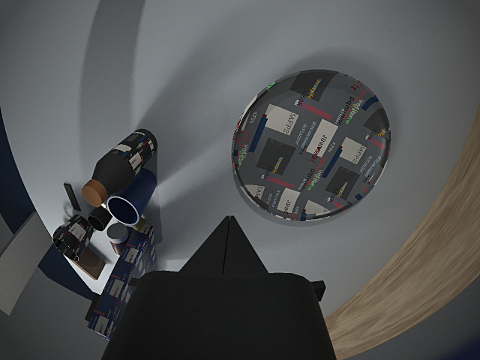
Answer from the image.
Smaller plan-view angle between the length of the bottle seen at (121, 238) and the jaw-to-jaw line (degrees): 80
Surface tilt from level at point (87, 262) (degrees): 90
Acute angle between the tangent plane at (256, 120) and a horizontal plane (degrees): 25
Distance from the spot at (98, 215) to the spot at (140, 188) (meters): 0.16
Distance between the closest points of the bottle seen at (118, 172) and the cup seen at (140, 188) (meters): 0.02
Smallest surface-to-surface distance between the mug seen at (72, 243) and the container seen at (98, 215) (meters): 0.09
